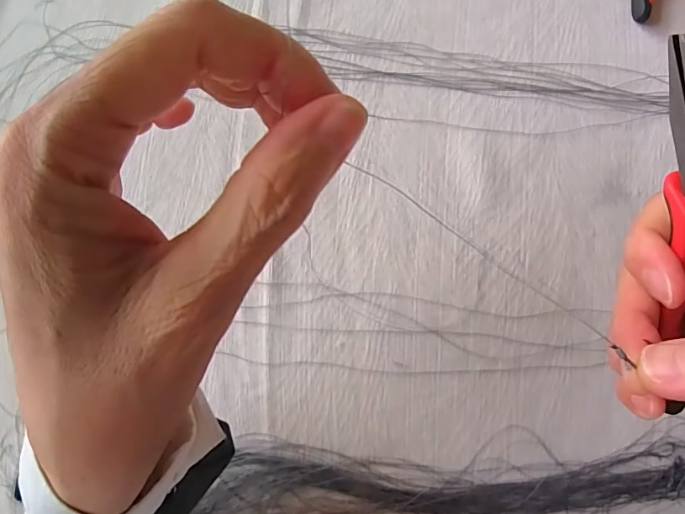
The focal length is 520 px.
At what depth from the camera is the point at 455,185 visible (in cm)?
26.2

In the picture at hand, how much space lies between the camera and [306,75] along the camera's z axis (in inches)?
4.01

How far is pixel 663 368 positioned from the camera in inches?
4.21

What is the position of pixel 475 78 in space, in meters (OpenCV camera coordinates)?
(0.067, -0.097, 0.262)

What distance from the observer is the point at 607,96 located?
0.252 metres

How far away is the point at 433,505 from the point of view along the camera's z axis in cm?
25.7

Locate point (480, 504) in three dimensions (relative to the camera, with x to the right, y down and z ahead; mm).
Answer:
(69, 136, 254)

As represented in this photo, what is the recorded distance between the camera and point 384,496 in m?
0.262

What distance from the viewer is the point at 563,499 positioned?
9.74 inches

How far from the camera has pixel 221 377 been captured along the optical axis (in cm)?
27.8

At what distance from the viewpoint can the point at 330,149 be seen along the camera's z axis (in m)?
0.103
